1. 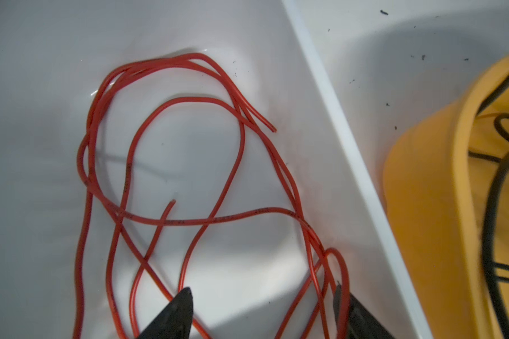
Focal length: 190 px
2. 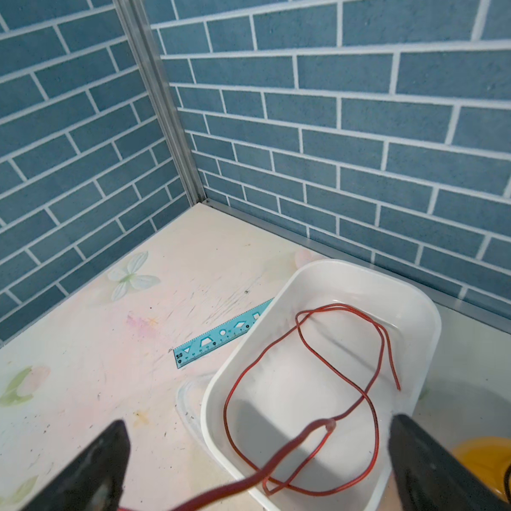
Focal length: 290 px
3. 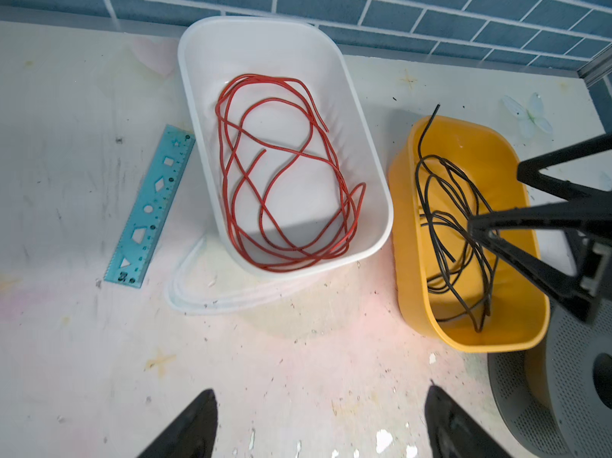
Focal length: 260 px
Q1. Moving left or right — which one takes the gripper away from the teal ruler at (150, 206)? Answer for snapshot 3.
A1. right

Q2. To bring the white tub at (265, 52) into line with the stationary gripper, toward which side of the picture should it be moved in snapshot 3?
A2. right

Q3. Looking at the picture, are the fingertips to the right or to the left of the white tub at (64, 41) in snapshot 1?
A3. right

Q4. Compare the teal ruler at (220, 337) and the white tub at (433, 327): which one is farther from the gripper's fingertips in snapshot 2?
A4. teal ruler

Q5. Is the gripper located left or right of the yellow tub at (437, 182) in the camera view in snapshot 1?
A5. left

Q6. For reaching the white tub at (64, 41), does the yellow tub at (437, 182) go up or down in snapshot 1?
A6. up

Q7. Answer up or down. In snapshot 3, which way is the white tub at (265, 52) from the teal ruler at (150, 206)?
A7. up

